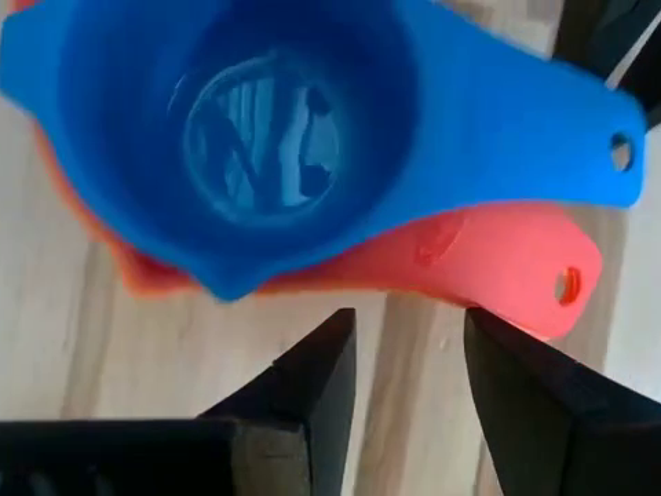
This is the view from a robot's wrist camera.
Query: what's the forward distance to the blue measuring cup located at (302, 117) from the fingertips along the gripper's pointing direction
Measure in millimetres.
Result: 20 mm
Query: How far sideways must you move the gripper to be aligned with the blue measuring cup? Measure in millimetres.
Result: 28 mm to the left
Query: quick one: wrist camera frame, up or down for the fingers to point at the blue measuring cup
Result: up
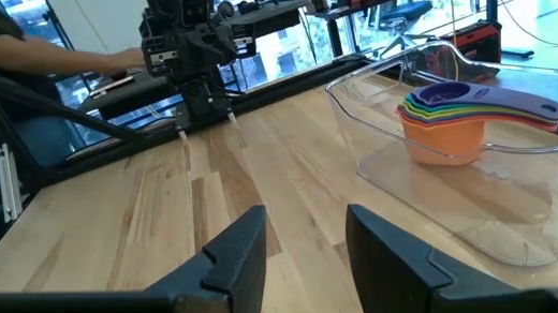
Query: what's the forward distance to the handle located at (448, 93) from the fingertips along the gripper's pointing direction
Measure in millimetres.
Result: 269 mm
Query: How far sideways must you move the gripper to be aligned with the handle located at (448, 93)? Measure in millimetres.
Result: 168 mm to the right
